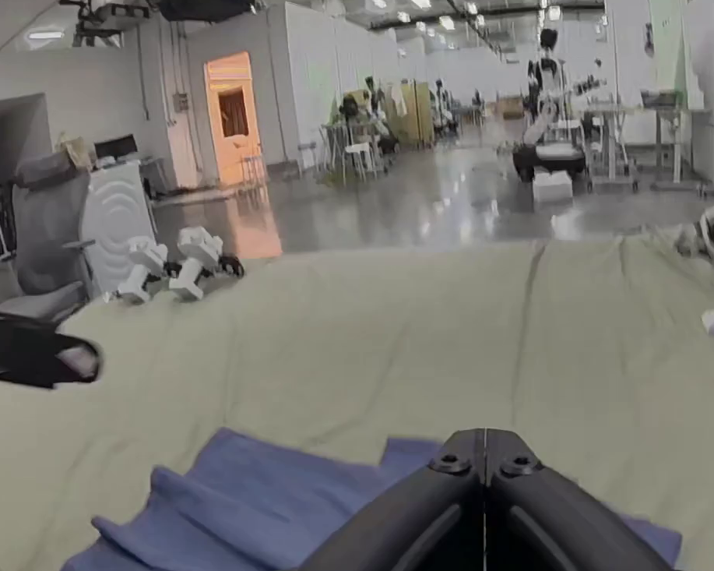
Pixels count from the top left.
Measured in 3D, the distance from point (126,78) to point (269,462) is 8.50 meters.
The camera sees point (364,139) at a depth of 6.59 meters.
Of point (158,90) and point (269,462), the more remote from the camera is point (158,90).
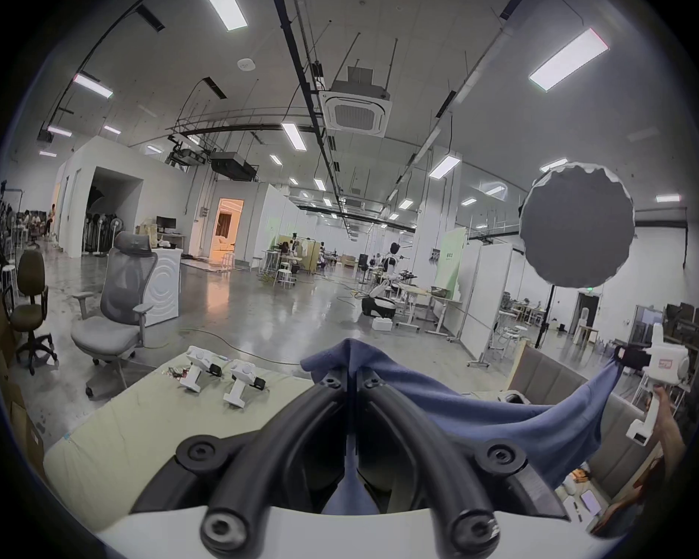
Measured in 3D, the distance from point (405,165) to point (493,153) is 3.22 meters.
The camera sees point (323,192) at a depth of 7.80 meters.
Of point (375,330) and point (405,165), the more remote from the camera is point (405,165).
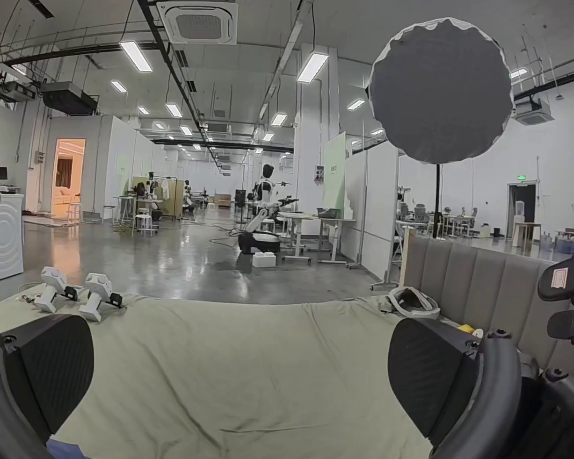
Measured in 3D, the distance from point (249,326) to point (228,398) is 0.44 meters.
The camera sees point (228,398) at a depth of 0.60 meters.
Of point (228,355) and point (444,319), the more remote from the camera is point (444,319).
